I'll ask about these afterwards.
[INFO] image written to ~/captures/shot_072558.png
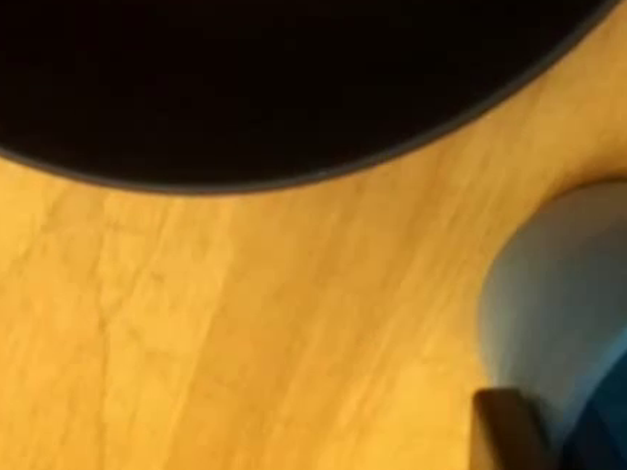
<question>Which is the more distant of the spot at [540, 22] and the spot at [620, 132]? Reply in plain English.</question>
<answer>Given the spot at [540, 22] and the spot at [620, 132], the farther one from the lens is the spot at [620, 132].</answer>
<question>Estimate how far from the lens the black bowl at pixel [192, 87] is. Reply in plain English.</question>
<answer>The black bowl at pixel [192, 87] sits 19.4 cm from the camera.</answer>
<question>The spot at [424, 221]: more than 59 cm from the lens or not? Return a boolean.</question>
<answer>False</answer>
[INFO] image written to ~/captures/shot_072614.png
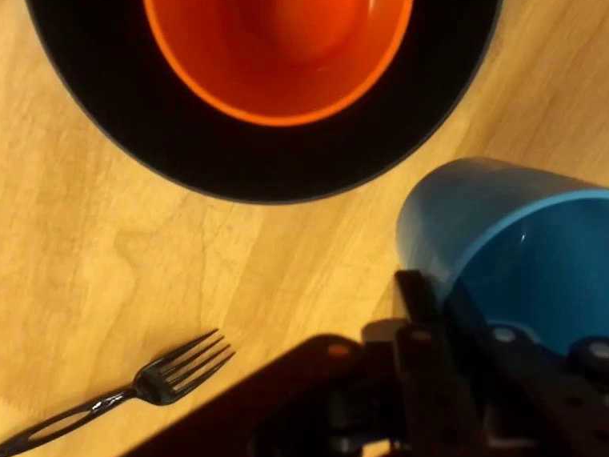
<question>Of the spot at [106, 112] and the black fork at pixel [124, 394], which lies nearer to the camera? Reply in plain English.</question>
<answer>Comparing how far the spot at [106, 112] and the black fork at pixel [124, 394] are from the camera, the nearer is the spot at [106, 112].</answer>
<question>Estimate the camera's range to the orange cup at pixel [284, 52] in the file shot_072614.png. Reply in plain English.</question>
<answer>The orange cup at pixel [284, 52] in the file shot_072614.png appears at a camera distance of 26.5 cm.</answer>
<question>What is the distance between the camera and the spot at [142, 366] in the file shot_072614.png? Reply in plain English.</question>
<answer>Looking through the camera, the spot at [142, 366] in the file shot_072614.png is about 35.3 cm away.</answer>
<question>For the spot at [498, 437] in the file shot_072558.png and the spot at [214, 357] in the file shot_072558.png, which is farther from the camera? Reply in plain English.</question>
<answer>Between the spot at [498, 437] in the file shot_072558.png and the spot at [214, 357] in the file shot_072558.png, the greater distance from the camera belongs to the spot at [214, 357] in the file shot_072558.png.</answer>
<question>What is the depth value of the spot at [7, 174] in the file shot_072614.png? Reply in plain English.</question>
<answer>Relative to the camera, the spot at [7, 174] in the file shot_072614.png sits at a depth of 31.2 cm.</answer>
